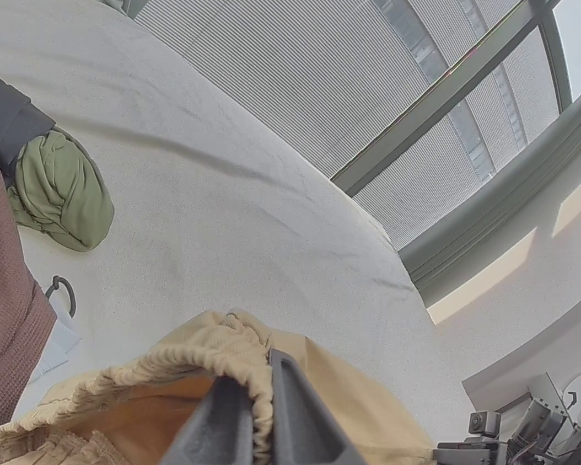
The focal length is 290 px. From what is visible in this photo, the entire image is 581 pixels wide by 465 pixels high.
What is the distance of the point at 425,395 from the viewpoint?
64.5 centimetres

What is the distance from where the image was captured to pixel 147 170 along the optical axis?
0.378 metres

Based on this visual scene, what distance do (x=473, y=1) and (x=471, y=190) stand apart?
114.7cm

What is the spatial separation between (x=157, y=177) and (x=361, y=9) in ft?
3.910

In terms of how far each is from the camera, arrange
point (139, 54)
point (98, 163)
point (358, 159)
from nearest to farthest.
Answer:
point (98, 163), point (139, 54), point (358, 159)

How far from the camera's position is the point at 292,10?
3.160ft

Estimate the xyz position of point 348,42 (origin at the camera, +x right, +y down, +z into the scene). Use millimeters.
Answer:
(279, -834, 1105)

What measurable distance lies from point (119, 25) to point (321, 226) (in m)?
0.872

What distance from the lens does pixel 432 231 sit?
182.4cm

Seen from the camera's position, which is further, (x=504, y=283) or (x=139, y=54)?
(x=504, y=283)

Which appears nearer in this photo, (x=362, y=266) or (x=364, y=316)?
(x=364, y=316)

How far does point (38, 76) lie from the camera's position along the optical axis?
27.9 centimetres

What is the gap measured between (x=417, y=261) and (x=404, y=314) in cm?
109.7

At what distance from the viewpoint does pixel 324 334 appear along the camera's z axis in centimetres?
48.2

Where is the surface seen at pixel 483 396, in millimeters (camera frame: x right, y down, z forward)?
(1451, 1230, 1781)

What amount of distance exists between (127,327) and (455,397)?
1.009m

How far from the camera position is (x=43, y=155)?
7.86 inches

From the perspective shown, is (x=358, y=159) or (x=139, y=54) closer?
(x=139, y=54)

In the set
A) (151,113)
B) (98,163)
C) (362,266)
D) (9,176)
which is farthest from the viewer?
(362,266)

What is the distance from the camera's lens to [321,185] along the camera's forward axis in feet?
3.874

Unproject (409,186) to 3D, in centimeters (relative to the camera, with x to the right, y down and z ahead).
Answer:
(70.0, -25.6, 161.0)

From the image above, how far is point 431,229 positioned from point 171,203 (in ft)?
6.028

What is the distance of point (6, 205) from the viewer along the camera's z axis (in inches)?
6.24
